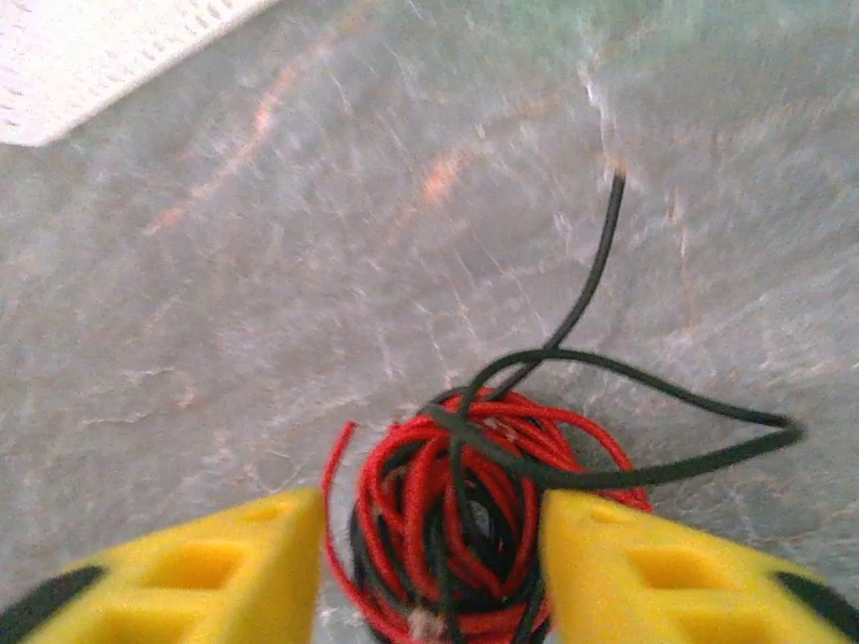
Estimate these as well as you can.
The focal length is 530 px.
Question: lateral offset of the white perforated plastic basket seen at (73, 54) from the gripper fingers, in mm? No need to be exact. Return JSON. Count right as positive.
Answer: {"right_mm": -184}

Question: By how much should the gripper move forward to bring its tips level with the white perforated plastic basket seen at (73, 54), in mm? No need to be exact. Return JSON.
Answer: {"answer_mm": 227}

Question: According to the camera on the gripper, do we move up or down to point at the white perforated plastic basket seen at (73, 54)? Return JSON.
Answer: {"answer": "up"}

